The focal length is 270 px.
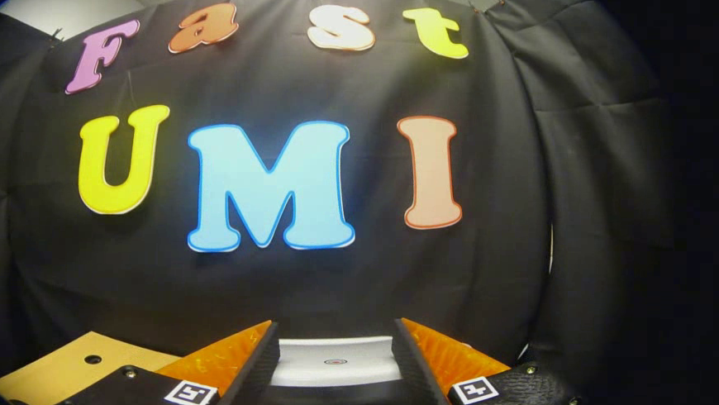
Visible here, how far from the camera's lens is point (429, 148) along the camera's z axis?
0.585m

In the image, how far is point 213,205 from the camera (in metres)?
0.473

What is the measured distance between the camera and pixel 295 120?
1.705ft

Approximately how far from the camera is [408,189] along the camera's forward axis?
57.4 cm

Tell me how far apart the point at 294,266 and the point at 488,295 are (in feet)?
1.621

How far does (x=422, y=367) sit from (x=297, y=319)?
0.495m

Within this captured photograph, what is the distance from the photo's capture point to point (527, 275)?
0.596 m

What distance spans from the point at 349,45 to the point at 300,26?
0.148 meters

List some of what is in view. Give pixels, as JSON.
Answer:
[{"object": "raised lid", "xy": [334, 361]}]

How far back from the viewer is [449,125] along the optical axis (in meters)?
0.600

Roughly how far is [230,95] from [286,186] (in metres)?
0.275

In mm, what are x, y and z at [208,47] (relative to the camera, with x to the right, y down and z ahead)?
(-372, -458, 478)

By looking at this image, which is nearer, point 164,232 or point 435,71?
point 164,232

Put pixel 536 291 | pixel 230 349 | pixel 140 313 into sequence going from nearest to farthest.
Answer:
pixel 230 349, pixel 140 313, pixel 536 291

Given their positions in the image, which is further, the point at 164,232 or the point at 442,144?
the point at 442,144

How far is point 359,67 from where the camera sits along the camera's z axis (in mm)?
557

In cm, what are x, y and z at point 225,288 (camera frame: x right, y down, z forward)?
(-28.1, 20.4, 47.6)

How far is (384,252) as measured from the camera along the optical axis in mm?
555
